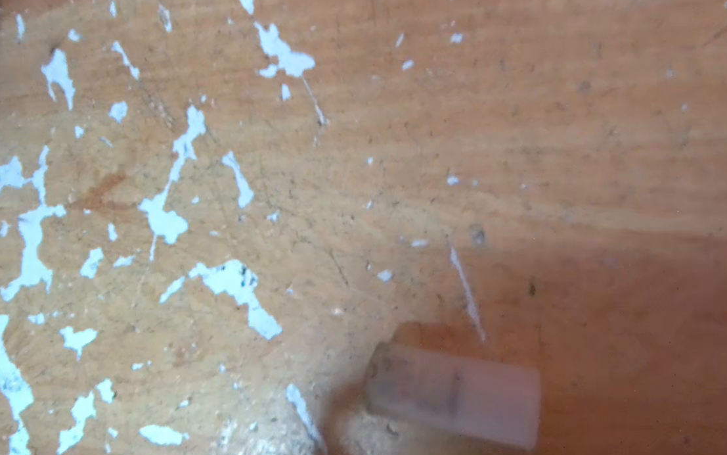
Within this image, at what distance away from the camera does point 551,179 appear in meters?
0.10

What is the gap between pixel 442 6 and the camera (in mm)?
106

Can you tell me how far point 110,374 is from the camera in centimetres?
13.4

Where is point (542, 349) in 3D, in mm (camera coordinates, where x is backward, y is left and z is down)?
(-94, -39, 25)

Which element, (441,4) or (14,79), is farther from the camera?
(14,79)

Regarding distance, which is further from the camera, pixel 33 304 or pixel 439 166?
pixel 33 304

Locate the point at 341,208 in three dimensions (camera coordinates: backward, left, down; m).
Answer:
(-0.112, 0.005, -0.004)

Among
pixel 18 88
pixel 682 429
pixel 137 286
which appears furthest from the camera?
pixel 18 88

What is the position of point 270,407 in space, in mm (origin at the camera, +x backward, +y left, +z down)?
(-116, 24, 45)

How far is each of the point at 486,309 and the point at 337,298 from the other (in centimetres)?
3.7

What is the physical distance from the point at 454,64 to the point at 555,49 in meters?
0.02

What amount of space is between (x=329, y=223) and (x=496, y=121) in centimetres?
4.6

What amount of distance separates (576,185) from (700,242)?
2.6 centimetres

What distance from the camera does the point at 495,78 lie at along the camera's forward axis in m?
0.10

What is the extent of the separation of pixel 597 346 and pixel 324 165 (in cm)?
7.4

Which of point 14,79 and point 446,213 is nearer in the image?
point 446,213

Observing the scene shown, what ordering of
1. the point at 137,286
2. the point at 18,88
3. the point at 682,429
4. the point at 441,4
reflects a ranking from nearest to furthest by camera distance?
the point at 682,429
the point at 441,4
the point at 137,286
the point at 18,88

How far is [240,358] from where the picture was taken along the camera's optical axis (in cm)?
11.9

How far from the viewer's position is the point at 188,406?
124 mm

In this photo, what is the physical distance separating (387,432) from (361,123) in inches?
2.80

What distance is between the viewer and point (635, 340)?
0.288 ft

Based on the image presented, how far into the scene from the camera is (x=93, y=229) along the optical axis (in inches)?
5.49

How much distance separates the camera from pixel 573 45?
0.10 m
